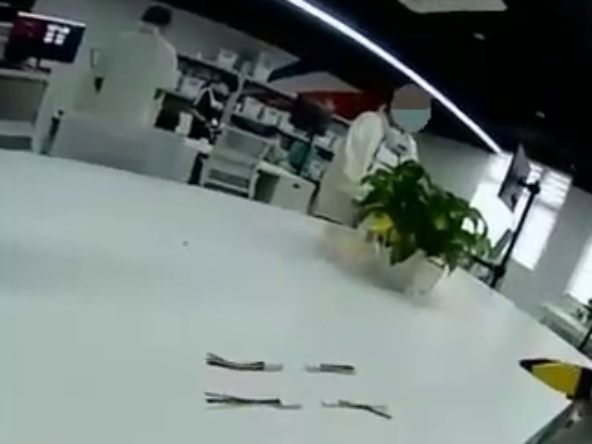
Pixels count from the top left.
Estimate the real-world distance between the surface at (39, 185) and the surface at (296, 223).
80.4cm
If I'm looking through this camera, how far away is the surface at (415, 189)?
95.6cm
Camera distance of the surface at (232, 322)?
47.6cm
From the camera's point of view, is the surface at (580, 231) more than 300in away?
no
